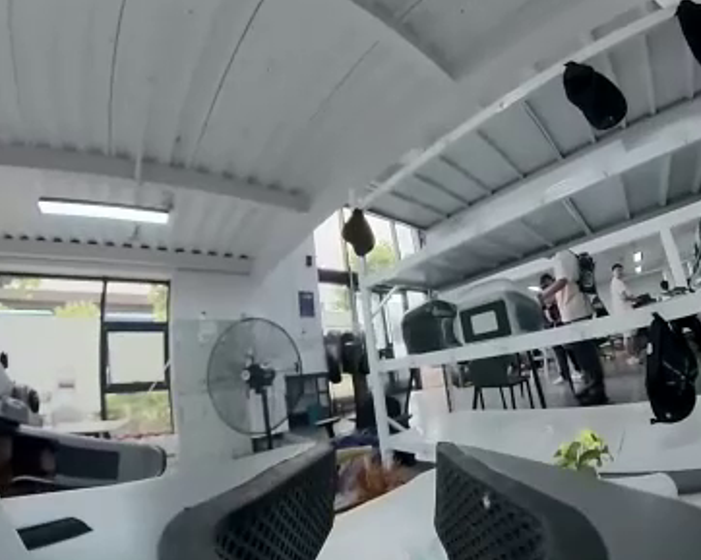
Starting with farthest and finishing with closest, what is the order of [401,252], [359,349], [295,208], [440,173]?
[401,252]
[359,349]
[295,208]
[440,173]

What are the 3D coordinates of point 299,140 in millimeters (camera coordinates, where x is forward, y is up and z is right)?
(2371, 1184, -445)

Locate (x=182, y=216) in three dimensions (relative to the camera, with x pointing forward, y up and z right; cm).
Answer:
(318.6, 76.1, -195.7)

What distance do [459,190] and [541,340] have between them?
100.7 centimetres

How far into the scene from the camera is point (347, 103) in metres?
2.048

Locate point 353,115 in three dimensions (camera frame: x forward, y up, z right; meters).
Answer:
(2.159, 1.299, 0.007)

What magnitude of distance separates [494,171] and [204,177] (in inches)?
96.64

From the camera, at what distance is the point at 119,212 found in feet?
7.364

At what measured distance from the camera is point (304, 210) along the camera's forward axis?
122.93 inches

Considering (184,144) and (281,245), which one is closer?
(184,144)

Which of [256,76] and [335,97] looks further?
[335,97]

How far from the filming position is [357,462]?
1.035 m

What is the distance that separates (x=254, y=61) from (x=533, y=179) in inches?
71.57

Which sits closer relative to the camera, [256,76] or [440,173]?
[440,173]

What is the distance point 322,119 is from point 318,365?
3671 millimetres

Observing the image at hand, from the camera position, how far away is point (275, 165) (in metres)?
2.644

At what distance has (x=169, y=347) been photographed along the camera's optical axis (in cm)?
373.0

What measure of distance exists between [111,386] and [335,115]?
4096 millimetres

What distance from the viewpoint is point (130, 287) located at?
366.9cm

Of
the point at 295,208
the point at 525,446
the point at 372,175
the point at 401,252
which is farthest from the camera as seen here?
the point at 401,252

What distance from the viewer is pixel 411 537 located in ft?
1.473

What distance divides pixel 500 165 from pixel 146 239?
13.424ft

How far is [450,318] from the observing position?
1.281 m
